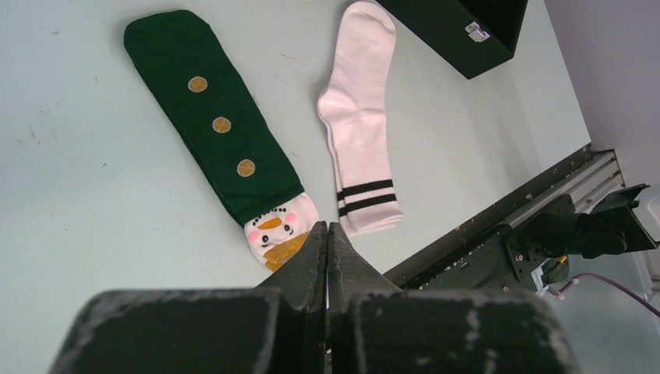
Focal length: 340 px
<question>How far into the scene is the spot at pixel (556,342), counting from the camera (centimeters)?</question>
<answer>3.0 cm</answer>
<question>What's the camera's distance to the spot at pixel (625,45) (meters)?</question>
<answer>0.618 m</answer>
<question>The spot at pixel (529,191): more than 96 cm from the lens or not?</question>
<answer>nope</answer>
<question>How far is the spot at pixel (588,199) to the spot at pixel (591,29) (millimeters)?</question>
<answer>334 mm</answer>
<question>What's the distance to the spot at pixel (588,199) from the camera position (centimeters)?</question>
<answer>63.0 cm</answer>
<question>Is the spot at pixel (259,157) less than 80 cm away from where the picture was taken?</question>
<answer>yep</answer>
